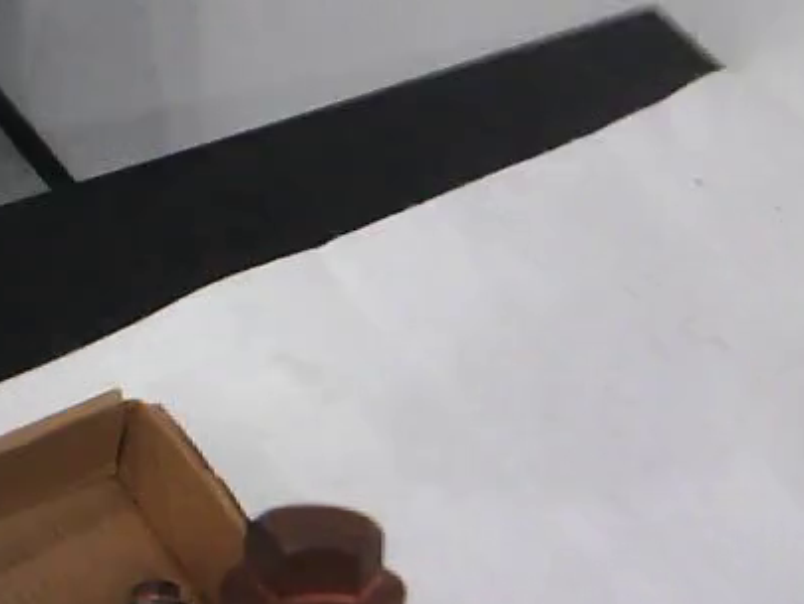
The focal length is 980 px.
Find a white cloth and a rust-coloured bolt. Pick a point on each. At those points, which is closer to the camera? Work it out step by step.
White cloth: at (614, 382), depth ≈ 42.2 cm
Rust-coloured bolt: at (310, 571), depth ≈ 10.2 cm
Depths: 10.2 < 42.2
Closer: rust-coloured bolt
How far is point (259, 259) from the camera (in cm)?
39.0
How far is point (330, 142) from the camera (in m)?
0.443
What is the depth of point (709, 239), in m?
0.499
